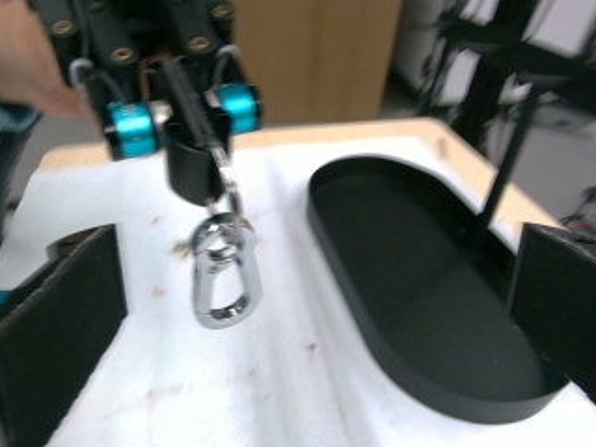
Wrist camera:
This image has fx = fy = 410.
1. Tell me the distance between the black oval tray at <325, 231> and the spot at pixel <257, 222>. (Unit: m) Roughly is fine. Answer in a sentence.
The 3D distance between the black oval tray at <325, 231> and the spot at pixel <257, 222> comes to 0.08 meters.
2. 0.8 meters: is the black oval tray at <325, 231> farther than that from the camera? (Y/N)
N
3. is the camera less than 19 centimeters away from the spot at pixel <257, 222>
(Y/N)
N
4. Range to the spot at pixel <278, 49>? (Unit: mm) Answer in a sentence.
In this image, the depth of the spot at pixel <278, 49> is roughly 1873 millimeters.
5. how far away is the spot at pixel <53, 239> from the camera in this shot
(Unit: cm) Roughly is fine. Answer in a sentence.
The spot at pixel <53, 239> has a depth from the camera of 38 centimeters.
